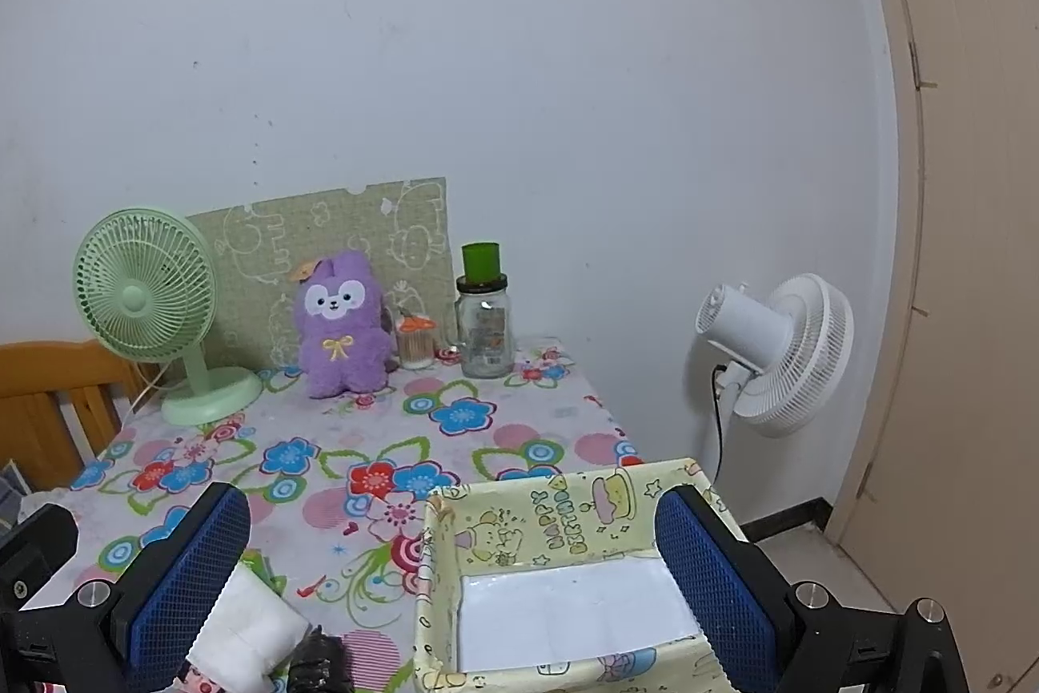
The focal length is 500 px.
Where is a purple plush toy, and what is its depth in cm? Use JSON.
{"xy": [345, 346], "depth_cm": 68.3}
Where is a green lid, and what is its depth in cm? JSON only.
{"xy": [479, 256], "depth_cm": 65.7}
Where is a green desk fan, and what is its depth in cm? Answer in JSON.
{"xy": [141, 274], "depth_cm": 52.6}
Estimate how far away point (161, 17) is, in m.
0.583
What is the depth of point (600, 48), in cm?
67.5
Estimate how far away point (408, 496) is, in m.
0.476
